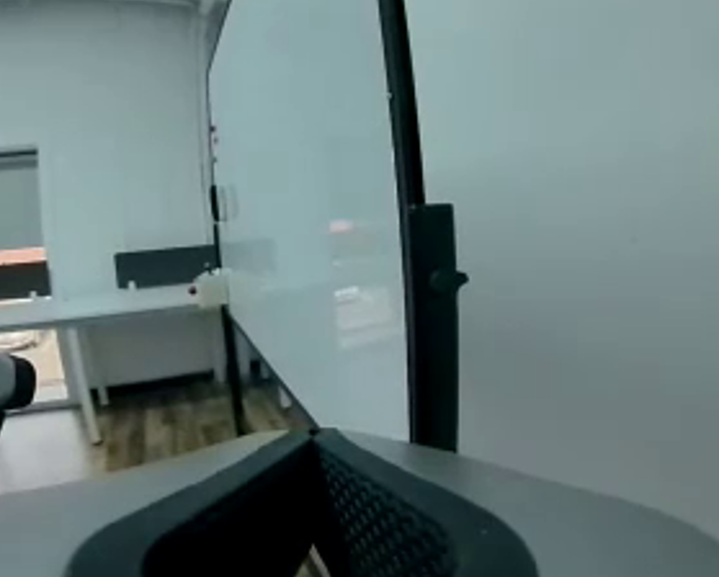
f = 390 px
Operator: please estimate depth for the spot at pixel (x=39, y=233)
Answer in m. Digits only.
Robot: 1.85
Operator: Straight-line distance, the spot at pixel (x=506, y=1) to the spot at pixel (x=39, y=233)? Answer in m. Digits only.
Robot: 2.54
Operator: Need depth of the spot at pixel (x=114, y=245) from the camera. Answer in m. Digits only.
Robot: 2.05
Operator: How far back from the lens is the spot at pixel (x=127, y=292)? Answer in m. Digits only.
Robot: 1.98
